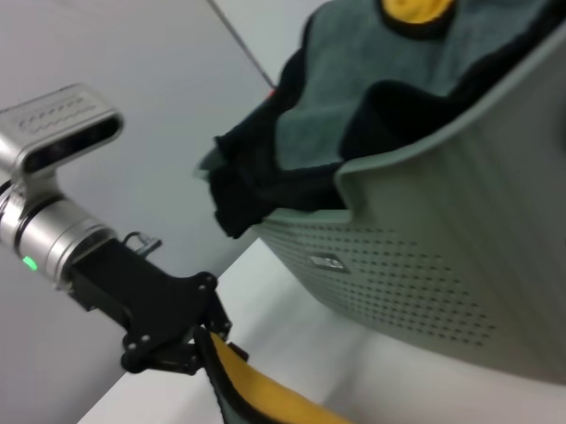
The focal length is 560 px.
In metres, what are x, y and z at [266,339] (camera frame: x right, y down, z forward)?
(-0.018, 0.141, 0.618)

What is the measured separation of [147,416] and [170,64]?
1.515ft

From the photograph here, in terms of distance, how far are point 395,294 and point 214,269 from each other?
484mm

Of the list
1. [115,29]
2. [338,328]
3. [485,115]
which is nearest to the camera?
[485,115]

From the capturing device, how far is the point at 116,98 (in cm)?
76.4

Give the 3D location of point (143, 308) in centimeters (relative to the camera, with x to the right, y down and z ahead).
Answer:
(-9.7, 6.7, 39.2)

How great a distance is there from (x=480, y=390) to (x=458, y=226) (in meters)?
0.18

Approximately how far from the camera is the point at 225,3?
776 millimetres

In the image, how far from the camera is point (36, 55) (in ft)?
2.36

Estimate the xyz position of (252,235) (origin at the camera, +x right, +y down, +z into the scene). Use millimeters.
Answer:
(-48, 36, 870)

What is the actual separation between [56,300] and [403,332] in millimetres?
504

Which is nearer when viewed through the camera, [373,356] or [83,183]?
[373,356]

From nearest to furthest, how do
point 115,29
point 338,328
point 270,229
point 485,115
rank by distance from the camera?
point 485,115 → point 270,229 → point 338,328 → point 115,29

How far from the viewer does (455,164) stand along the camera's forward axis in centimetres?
25.4

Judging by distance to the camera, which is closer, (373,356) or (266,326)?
(373,356)

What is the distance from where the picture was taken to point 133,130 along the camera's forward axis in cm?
77.8

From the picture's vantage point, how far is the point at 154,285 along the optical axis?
40.6 centimetres

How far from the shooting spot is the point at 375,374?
1.555 ft

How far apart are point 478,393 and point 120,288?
264 millimetres

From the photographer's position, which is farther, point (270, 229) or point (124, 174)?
point (124, 174)

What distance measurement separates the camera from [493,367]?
40.2 centimetres

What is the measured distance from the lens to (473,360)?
16.29 inches

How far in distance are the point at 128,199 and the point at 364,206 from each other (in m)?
0.54
